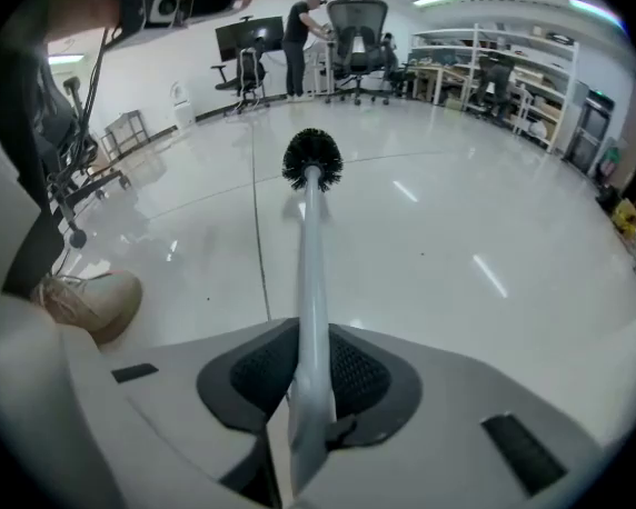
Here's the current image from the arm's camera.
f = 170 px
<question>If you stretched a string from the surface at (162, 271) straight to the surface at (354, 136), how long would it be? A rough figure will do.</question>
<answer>Just about 66 cm.</answer>
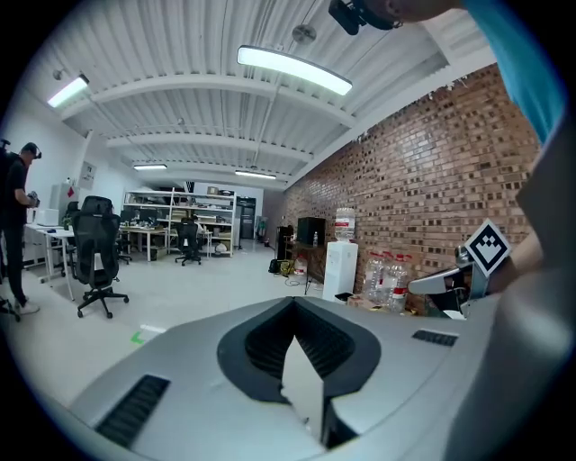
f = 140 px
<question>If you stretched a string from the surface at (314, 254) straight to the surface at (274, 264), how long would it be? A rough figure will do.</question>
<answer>Just about 94 cm.</answer>
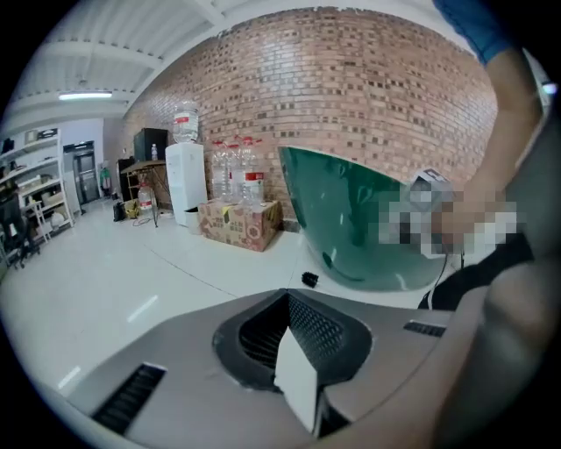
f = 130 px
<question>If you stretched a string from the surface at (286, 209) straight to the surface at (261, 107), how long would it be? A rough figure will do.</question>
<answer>Just about 99 cm.</answer>
